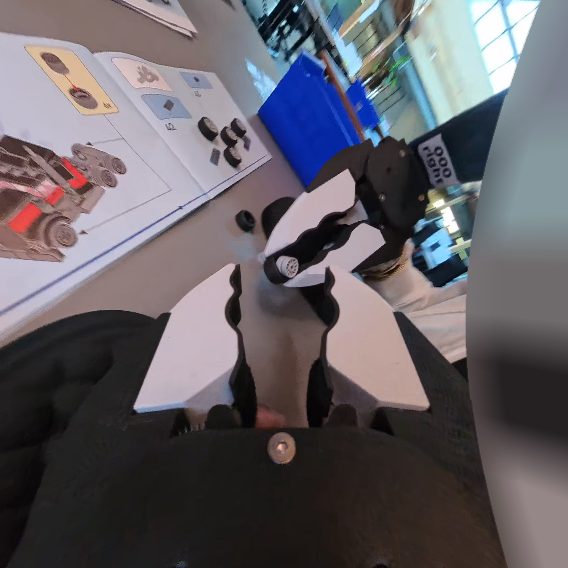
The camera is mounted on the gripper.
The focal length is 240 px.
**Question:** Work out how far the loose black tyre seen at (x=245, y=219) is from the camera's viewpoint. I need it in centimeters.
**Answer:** 23.6 cm

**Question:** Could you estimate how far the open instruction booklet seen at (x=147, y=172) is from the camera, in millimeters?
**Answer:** 176 mm

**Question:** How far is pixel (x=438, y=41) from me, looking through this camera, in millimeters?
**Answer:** 4435 mm

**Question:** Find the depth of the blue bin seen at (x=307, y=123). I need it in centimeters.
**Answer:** 37.2 cm

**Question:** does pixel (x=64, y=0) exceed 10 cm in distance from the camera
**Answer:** yes

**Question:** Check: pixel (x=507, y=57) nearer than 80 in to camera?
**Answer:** no

